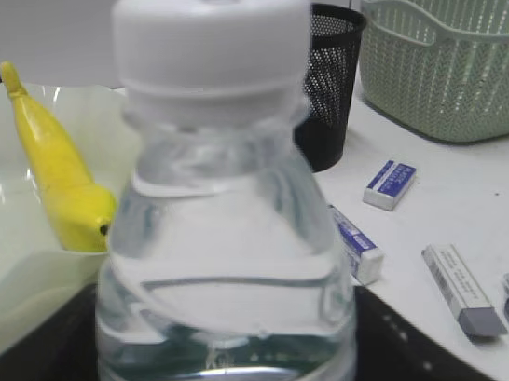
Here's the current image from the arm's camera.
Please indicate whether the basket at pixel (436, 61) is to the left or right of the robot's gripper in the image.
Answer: right
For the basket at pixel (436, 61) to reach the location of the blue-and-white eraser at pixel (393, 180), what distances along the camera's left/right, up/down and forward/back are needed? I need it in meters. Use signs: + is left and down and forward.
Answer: (0.038, 0.085, -0.021)
